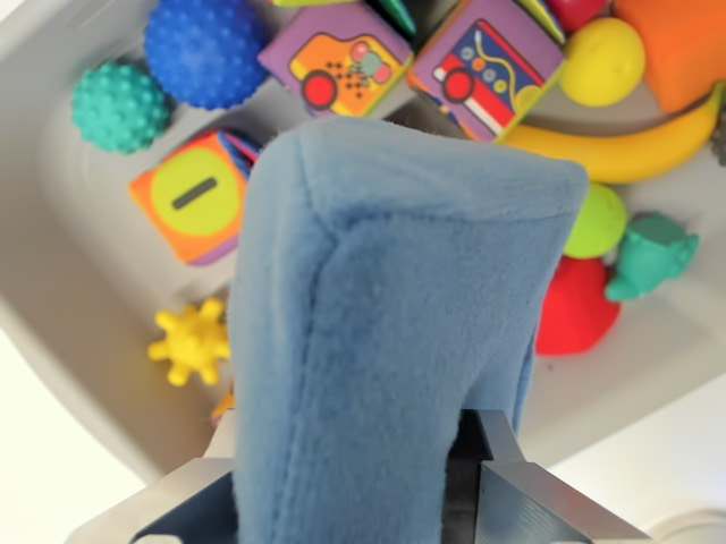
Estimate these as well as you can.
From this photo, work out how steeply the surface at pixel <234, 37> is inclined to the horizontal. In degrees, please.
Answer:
~37°
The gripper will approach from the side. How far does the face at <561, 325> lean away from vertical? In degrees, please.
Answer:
~65°
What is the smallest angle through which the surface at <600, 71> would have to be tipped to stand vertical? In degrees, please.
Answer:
~72°
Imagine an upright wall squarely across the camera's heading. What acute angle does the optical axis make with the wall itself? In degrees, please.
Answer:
~17°
